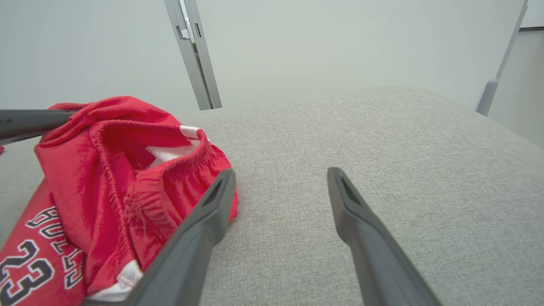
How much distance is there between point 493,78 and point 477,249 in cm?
93.2

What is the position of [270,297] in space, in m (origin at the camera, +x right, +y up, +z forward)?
(-0.001, -0.109, 0.170)

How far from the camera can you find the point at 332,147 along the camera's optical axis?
11.88 inches

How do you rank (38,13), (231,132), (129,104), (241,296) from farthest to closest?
1. (38,13)
2. (231,132)
3. (129,104)
4. (241,296)

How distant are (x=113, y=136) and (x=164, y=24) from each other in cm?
57.3

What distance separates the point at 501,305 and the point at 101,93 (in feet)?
3.167

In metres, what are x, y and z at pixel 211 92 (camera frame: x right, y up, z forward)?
(-0.198, 0.199, 0.763)

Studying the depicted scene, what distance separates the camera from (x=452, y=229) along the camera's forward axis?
19.8 centimetres

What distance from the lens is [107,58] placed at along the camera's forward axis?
2.221ft

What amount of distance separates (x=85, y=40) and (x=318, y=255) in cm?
83.9

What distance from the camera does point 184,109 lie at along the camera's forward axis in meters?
0.780

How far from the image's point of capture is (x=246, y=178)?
26.7 cm

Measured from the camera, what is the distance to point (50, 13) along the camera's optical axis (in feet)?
1.972

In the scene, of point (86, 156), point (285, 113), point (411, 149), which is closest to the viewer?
point (86, 156)

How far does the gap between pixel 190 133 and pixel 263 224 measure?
4.37 inches

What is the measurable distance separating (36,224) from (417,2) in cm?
90.9

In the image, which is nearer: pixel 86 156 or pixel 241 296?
pixel 241 296

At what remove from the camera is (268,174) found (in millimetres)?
270

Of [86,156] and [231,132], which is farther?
[231,132]

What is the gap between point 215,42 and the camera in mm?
678

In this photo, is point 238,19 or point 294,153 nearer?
point 294,153

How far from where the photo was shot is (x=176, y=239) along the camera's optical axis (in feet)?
0.233

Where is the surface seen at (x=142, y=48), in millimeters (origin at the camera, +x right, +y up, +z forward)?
(-378, 306, 671)
